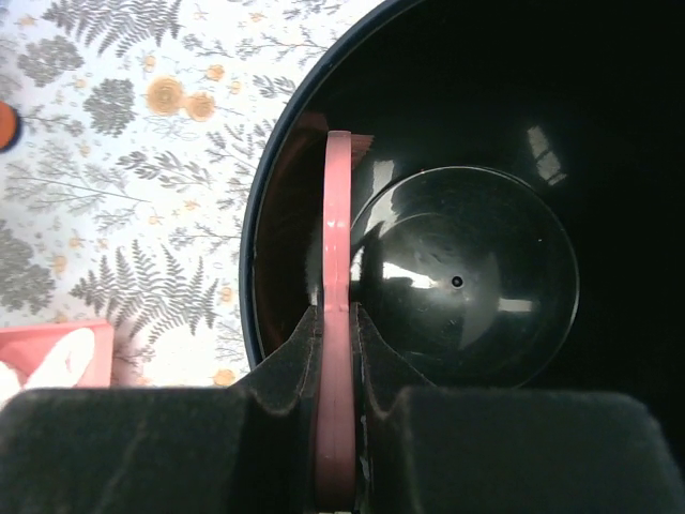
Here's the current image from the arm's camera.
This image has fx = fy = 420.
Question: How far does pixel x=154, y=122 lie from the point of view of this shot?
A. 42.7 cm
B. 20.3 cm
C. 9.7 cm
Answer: A. 42.7 cm

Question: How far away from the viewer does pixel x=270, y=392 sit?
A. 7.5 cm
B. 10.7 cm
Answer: A. 7.5 cm

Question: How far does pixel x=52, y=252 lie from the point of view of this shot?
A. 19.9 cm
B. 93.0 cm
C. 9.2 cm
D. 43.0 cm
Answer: D. 43.0 cm

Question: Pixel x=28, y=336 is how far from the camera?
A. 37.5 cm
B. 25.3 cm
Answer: A. 37.5 cm

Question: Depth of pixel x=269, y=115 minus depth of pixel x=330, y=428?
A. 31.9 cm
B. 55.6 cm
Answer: A. 31.9 cm

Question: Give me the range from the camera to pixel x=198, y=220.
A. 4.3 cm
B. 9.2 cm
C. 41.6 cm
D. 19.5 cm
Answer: C. 41.6 cm

